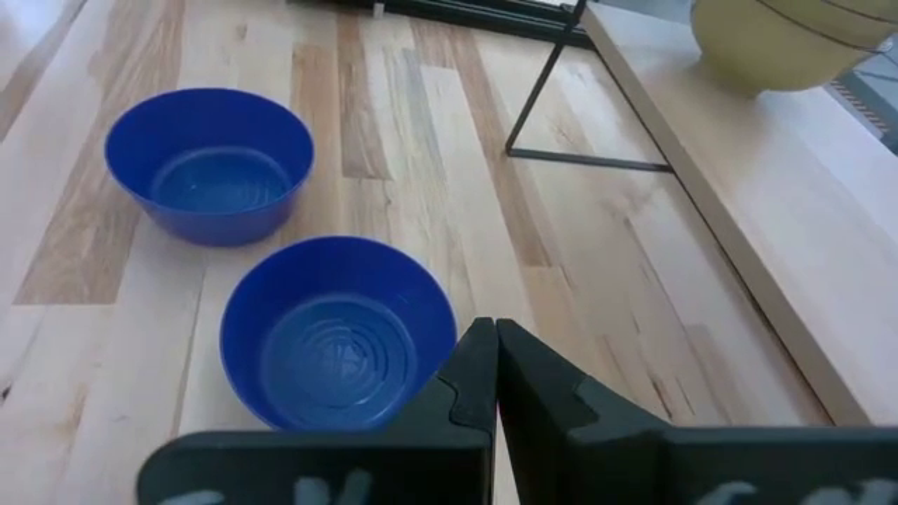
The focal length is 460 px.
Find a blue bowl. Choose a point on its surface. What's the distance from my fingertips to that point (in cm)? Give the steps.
Where the fingertips would meet: at (495, 333), depth ≈ 10.9 cm
Blue bowl: at (211, 153), depth ≈ 33.5 cm
Forward = object depth - fingertip depth = 33.5 - 10.9 = 22.6 cm
Right of the fingertips ≈ -18.7 cm
Down from the fingertips ≈ -9.4 cm
Straight-line distance = √(forward² + right² + down²) = √(22.6² + (-18.7)² + (-9.4)²) = 30.8 cm
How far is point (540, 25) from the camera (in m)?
0.61
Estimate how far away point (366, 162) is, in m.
0.38
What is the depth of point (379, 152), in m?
0.40
